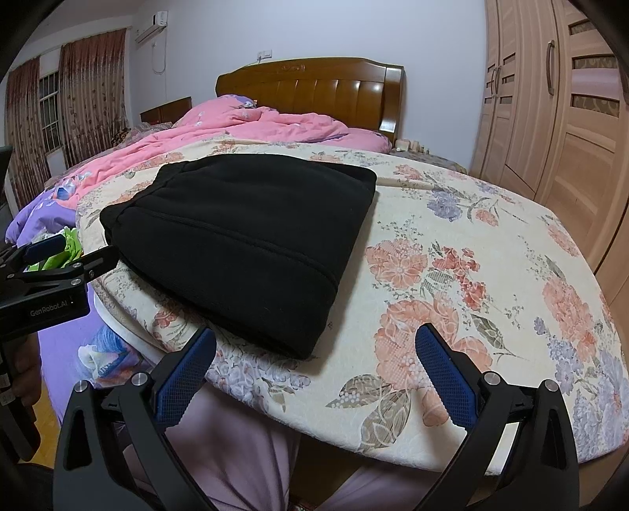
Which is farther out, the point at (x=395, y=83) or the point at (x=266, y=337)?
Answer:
The point at (x=395, y=83)
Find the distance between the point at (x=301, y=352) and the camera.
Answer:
0.13 m
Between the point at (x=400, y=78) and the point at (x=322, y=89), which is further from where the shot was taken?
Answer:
The point at (x=322, y=89)
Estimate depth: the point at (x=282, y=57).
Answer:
1.53 m
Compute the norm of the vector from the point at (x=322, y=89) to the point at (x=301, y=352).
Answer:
1.93 m
